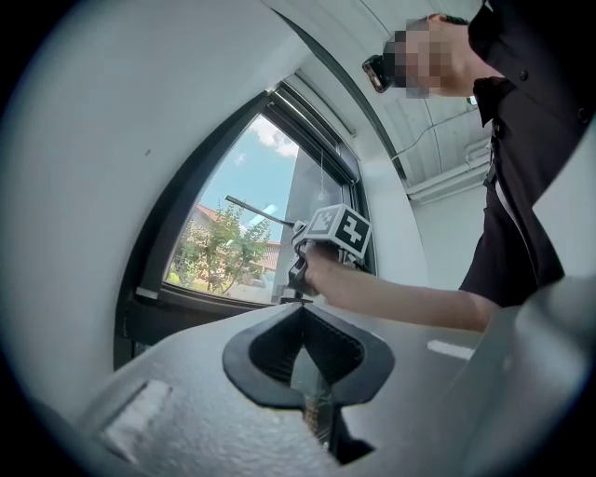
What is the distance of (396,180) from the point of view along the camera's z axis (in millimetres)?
690

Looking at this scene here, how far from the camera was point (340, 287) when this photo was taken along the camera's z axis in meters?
0.193

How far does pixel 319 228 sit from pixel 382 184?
772 millimetres

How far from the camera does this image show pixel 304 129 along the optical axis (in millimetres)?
569

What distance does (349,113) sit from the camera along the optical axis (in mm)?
969

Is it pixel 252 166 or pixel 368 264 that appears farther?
pixel 368 264

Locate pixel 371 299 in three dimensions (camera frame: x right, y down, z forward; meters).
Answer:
(0.093, 0.083, 0.164)

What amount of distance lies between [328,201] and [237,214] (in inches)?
20.88

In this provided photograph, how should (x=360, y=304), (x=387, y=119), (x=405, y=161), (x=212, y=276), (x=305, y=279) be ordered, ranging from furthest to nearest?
(x=405, y=161)
(x=387, y=119)
(x=212, y=276)
(x=305, y=279)
(x=360, y=304)

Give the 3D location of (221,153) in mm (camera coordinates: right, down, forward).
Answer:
(-177, -186, 264)

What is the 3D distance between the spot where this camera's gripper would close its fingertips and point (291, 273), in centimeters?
15.3

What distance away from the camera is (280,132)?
2.052 ft

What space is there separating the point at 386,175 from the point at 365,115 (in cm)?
77.8

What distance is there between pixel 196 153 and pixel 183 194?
0.287ft

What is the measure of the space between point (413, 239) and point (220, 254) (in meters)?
0.752

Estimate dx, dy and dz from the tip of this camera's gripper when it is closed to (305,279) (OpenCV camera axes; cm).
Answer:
(0.3, 2.6, 13.9)

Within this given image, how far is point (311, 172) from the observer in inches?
29.51

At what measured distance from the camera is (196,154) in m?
0.213

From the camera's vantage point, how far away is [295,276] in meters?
0.252

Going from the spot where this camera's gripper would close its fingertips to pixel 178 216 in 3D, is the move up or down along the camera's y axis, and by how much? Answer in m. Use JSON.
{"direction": "up", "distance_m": 0.086}

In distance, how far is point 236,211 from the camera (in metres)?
0.426

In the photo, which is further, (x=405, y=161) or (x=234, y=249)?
(x=405, y=161)

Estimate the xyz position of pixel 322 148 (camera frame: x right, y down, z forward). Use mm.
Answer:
(115, -449, 647)

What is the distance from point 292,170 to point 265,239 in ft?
1.234

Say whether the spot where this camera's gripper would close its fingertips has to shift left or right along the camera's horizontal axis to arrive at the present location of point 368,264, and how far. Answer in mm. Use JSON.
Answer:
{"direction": "right", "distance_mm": 315}

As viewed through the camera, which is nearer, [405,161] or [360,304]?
[360,304]

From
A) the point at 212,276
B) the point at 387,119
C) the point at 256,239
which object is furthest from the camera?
the point at 387,119
